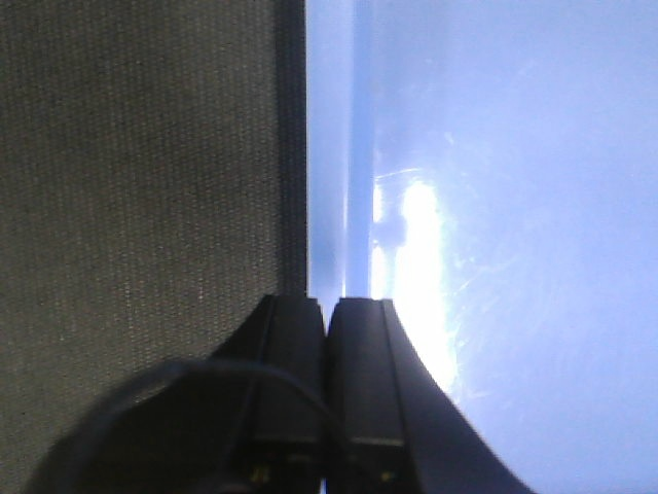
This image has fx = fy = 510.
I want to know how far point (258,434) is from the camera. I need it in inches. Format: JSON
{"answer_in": 2.9}
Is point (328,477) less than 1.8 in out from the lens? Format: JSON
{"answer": false}
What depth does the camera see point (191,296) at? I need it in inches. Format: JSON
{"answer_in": 7.6}
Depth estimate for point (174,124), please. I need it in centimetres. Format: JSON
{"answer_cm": 18.5}
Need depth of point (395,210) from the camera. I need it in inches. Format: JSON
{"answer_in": 7.4}
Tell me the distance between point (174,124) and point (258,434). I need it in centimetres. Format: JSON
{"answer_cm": 13.7}
